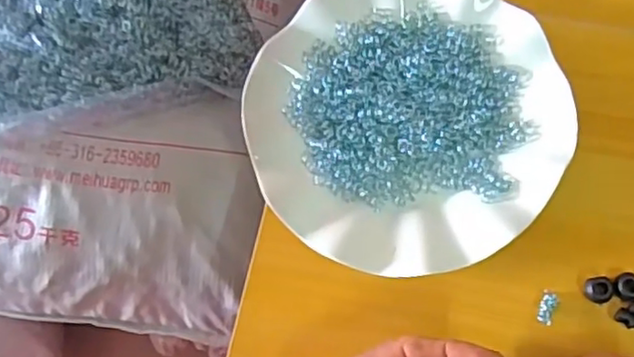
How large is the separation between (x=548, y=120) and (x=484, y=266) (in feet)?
0.306

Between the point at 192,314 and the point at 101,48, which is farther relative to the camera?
the point at 192,314

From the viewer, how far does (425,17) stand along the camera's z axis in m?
0.381

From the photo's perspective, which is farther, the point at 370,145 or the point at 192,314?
the point at 192,314

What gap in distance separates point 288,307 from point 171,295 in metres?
0.174

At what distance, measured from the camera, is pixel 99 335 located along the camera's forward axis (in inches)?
34.93

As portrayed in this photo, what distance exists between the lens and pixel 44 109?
0.468m

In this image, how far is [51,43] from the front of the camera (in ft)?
1.517

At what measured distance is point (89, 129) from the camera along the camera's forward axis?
1.566 ft

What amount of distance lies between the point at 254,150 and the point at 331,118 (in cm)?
4.8

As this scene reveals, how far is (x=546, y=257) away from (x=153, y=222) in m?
0.288

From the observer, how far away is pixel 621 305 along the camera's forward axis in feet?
1.095

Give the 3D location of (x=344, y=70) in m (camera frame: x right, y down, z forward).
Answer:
(0.018, -0.065, 0.379)

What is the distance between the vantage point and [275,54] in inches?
15.11

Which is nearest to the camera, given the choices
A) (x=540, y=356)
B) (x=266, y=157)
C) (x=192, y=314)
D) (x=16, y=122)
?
(x=540, y=356)

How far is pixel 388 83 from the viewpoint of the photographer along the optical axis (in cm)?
37.3

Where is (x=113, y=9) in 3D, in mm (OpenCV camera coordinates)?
(-138, -118, 463)

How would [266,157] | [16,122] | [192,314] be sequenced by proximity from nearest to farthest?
[266,157]
[16,122]
[192,314]

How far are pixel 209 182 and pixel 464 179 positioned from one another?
212 mm

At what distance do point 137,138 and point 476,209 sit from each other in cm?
26.2

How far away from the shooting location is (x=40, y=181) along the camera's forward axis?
0.487m

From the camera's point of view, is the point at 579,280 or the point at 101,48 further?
the point at 101,48

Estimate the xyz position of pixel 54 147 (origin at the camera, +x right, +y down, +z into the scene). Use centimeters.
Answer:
(-18.2, -2.2, 48.0)
